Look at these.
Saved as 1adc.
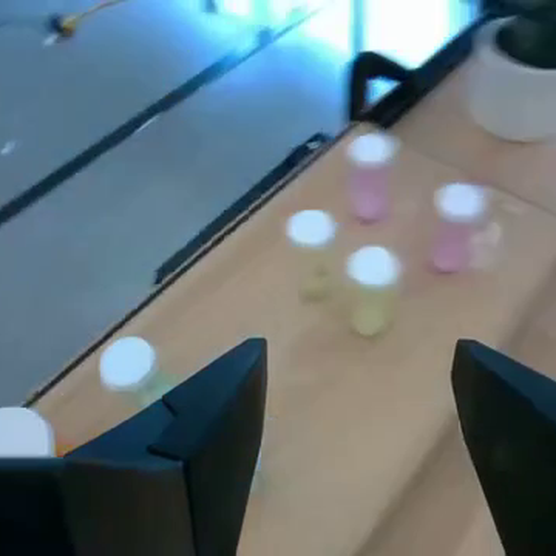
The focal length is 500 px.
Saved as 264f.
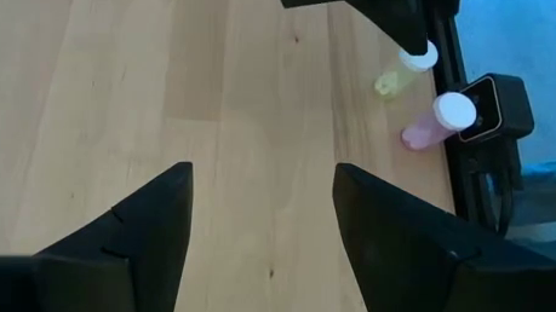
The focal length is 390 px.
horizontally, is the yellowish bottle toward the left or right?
right
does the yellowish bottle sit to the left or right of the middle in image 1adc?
right
